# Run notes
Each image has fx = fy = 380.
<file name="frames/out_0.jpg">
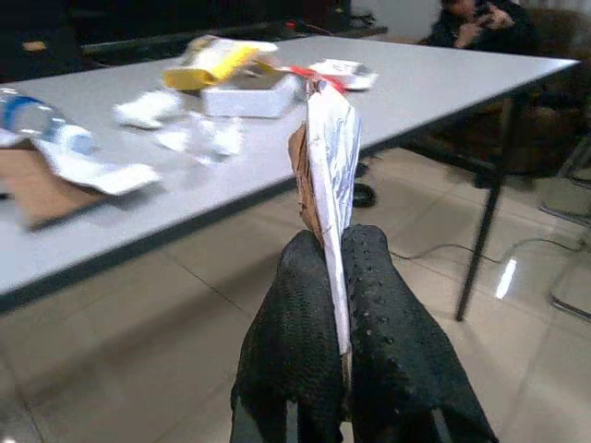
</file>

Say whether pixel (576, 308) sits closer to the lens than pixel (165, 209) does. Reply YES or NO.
NO
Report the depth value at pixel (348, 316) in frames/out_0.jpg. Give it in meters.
Close to 0.067 metres.
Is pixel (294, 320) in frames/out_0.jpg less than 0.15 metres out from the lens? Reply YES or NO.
YES
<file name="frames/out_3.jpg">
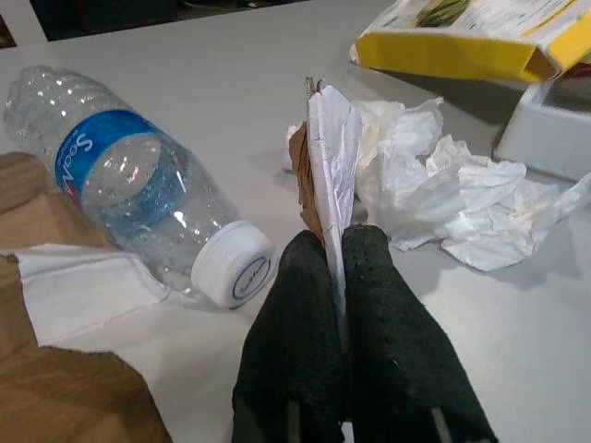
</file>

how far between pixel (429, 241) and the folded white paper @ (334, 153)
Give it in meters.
They're about 0.089 metres apart.
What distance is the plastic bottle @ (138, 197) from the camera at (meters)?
Depth: 0.149 metres.
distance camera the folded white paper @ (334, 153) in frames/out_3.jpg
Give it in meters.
0.093 metres from the camera.
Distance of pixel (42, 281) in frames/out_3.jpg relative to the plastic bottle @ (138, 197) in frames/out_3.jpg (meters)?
Around 0.045 metres.
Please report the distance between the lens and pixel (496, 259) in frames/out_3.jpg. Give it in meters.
Close to 0.152 metres.
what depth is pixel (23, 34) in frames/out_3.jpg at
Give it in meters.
0.791 metres from the camera.
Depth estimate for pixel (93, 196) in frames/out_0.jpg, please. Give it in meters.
Looks like 0.318 metres.
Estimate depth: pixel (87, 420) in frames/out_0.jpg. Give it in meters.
The camera is 0.876 metres from pixel (87, 420) in frames/out_0.jpg.
